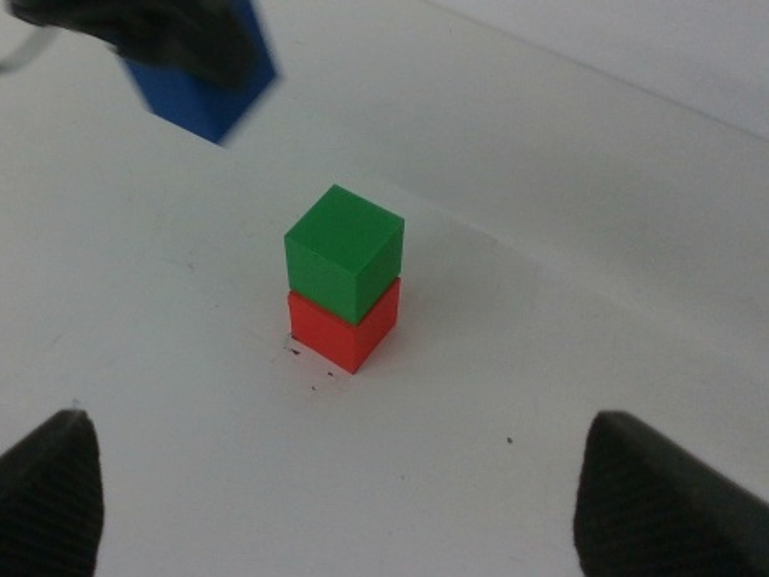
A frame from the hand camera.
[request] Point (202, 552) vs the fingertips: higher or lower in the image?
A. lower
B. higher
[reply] A
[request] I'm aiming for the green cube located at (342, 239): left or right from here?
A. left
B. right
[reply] B
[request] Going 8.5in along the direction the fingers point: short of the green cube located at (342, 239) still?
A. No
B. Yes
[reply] B
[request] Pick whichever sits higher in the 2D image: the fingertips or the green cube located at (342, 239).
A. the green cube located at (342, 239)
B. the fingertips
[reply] A
